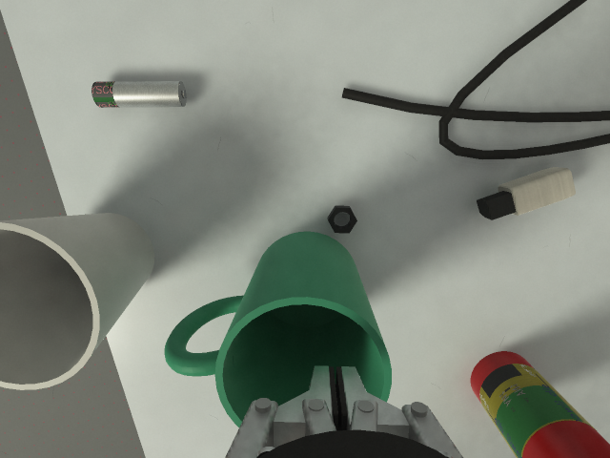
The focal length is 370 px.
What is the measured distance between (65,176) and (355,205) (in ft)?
0.612

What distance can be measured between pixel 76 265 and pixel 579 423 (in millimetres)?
257

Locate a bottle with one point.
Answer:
[533,411]

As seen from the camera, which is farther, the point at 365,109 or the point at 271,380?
the point at 365,109

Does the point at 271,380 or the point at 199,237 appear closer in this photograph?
the point at 271,380

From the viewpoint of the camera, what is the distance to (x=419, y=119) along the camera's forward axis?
22.2 cm

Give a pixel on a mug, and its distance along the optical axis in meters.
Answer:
[290,331], 0.240 meters

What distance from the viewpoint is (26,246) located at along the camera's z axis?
0.202 metres

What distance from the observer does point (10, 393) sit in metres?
0.270

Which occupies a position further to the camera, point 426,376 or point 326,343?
point 426,376

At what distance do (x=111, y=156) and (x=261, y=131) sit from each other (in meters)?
0.097

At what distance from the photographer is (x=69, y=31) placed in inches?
8.43

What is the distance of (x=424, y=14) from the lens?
0.685 ft

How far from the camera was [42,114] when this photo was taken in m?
0.225

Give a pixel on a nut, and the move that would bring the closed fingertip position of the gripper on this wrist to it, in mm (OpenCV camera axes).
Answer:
(342,228), offset (13, -55, 101)

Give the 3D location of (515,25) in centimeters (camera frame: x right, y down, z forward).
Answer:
(12.0, -11.7, 20.9)

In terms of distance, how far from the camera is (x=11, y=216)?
0.788 feet

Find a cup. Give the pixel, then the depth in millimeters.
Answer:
(58, 296), 222 millimeters

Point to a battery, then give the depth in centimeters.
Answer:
[139,93], 20.8 centimeters

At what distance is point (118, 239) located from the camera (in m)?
0.201

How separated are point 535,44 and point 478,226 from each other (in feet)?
0.361

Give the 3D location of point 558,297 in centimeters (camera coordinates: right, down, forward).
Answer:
(17.0, 4.6, 24.5)

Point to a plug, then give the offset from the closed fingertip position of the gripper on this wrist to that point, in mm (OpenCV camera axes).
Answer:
(528,193), offset (119, -75, 83)
